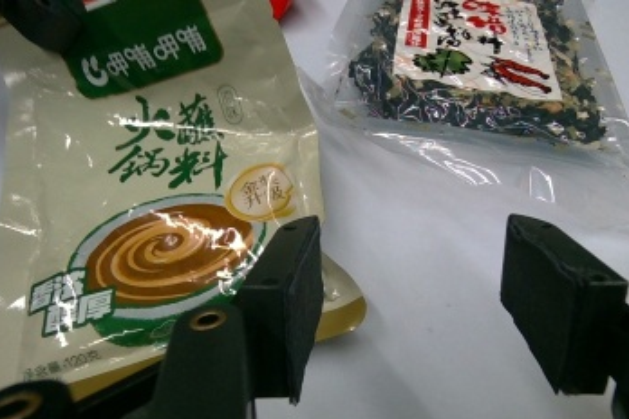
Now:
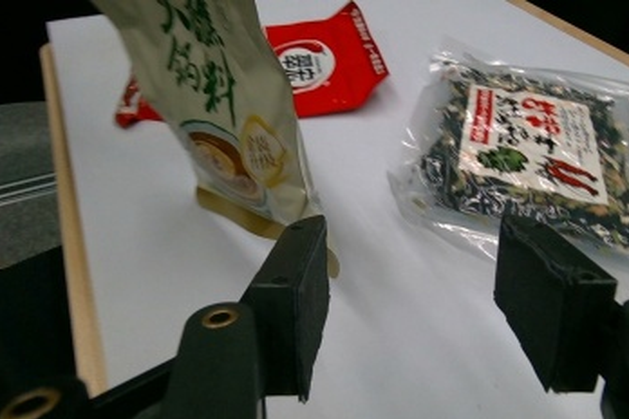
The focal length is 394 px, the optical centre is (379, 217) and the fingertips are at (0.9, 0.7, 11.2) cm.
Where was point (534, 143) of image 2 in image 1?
[478, 43]
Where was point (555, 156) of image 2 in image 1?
[502, 55]
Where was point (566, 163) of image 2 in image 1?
[515, 62]
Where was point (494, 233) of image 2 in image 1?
[436, 138]
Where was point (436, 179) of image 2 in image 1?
[367, 87]
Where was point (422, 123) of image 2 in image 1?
[348, 30]
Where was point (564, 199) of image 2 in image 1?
[514, 98]
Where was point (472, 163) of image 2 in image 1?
[408, 67]
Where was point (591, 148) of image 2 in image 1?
[541, 46]
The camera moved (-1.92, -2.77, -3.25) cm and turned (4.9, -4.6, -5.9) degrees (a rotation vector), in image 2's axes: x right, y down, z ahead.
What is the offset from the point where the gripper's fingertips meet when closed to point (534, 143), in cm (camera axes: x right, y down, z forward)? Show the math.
Same point in image 1: (478, 43)
Lens distortion: small
Corrected for the turn = (478, 43) rotated by (-4.9, 4.6, 5.9) degrees = (524, 91)
Shift in y = 91 - 143 = -52 px
Pixels from centre = 91 - 217 = -126 px
Depth = (focal length * move down - pixels from centre * move ahead) / shift = (394 * (-2.77) - (-126) * (-3.25)) / (-52) = (-1091.38 - 409.5) / (-52) = -1500.88 / (-52) = 28.9 cm
Right of the camera = (x - centre x) * depth / focal length = (534 - 379) * 28.9 / 394 = 11.4 cm
Down from the camera = (y - centre y) * depth / focal length = (143 - 217) * 28.9 / 394 = -5.4 cm
From the fingertips = (right, down, depth) - fingertips = (11.4, -5.4, 28.9) - (0.9, 0.7, 11.2) = (10.5, -6.1, 17.7) cm
Between the fingers? no
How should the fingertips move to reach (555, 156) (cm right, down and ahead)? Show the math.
Same point in image 1: (502, 55)
Lens distortion: small
Corrected for the turn = (502, 55) rotated by (-4.9, 4.6, 5.9) degrees = (548, 104)
Shift in y = 104 - 156 = -52 px
Pixels from centre = 104 - 217 = -113 px
Depth = (focal length * move down - pixels from centre * move ahead) / shift = (394 * (-2.77) - (-113) * (-3.25)) / (-52) = (-1091.38 - 367.25) / (-52) = -1458.63 / (-52) = 28.1 cm
Right of the camera ~ 12.7 cm
Down from the camera ~ -4.4 cm
From the fingertips = (right, down, depth) - fingertips = (12.7, -4.4, 28.1) - (0.9, 0.7, 11.2) = (11.8, -5.1, 16.9) cm
Between the fingers? no
